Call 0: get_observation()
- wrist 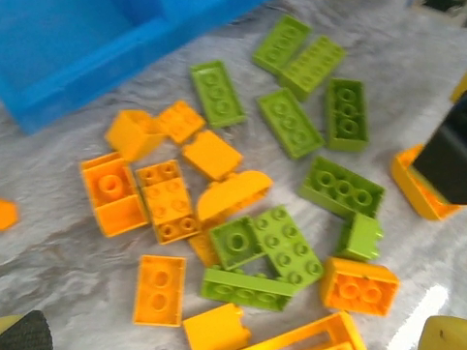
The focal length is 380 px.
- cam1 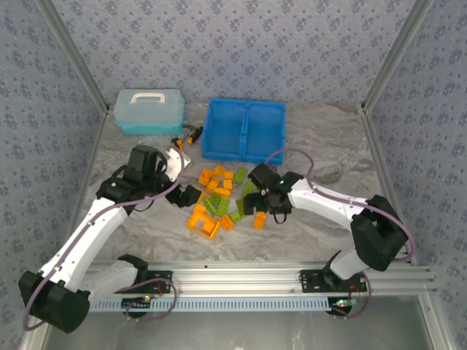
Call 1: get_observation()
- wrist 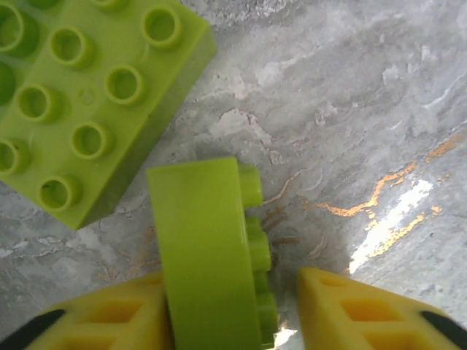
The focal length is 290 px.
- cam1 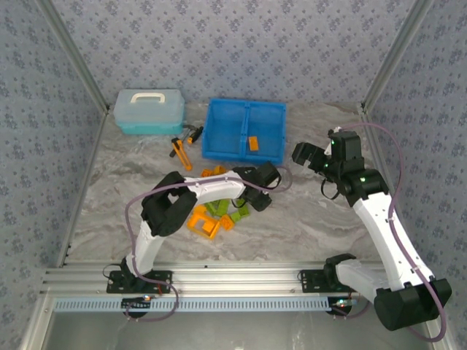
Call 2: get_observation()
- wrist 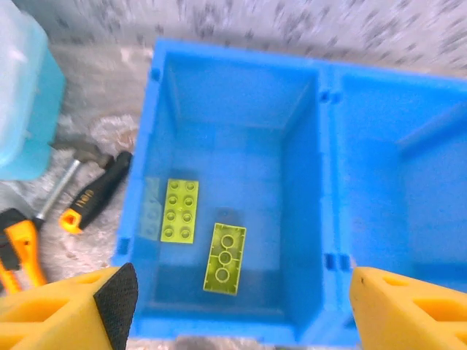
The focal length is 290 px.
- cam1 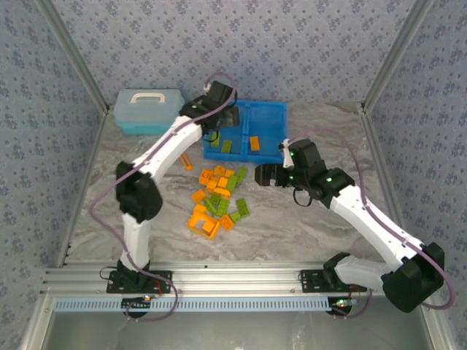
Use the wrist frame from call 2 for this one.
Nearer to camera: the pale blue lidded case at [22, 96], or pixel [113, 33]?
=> the pale blue lidded case at [22, 96]
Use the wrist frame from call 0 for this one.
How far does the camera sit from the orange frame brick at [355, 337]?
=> 25 cm
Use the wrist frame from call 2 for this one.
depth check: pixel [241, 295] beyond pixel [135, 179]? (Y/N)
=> Y
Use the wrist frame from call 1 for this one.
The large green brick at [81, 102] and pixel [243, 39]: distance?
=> 5 cm
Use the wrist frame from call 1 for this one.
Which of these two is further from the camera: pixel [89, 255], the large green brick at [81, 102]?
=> pixel [89, 255]
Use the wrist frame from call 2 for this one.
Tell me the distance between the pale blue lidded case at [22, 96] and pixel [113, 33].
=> 16 cm
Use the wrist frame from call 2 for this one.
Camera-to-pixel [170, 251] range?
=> 29 cm
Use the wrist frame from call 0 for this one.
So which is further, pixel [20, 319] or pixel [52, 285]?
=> pixel [52, 285]
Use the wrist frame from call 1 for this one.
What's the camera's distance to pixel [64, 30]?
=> 7 cm
